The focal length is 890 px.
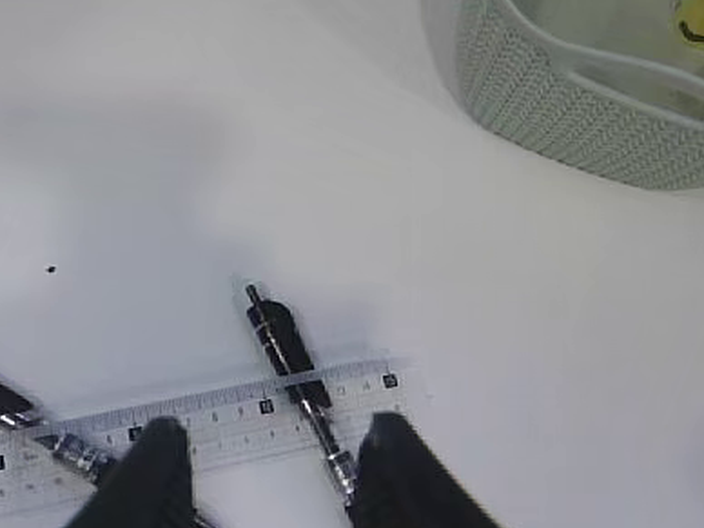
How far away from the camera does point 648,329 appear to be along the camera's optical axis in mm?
387

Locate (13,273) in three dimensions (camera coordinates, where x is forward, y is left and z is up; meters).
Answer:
(0.348, 0.135, -0.004)

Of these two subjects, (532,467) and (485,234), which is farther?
(485,234)

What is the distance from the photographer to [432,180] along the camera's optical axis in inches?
15.44

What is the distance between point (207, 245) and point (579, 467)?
173 millimetres

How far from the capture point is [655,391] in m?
0.378

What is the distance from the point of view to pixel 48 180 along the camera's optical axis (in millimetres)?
362

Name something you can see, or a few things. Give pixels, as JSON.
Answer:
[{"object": "ruler", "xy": [196, 429]}]

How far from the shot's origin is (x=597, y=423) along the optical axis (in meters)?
0.369

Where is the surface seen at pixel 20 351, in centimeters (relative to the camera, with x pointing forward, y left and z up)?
(33.9, 12.9, -3.4)

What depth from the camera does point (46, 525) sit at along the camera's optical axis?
12.61 inches

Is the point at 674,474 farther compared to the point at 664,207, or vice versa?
the point at 664,207

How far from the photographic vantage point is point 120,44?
388 millimetres

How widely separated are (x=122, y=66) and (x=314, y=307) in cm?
13.7

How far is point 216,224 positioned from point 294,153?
0.048 m

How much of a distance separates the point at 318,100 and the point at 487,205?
3.44 inches

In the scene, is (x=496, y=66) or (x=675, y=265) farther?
(x=675, y=265)

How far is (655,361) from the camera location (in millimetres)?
383
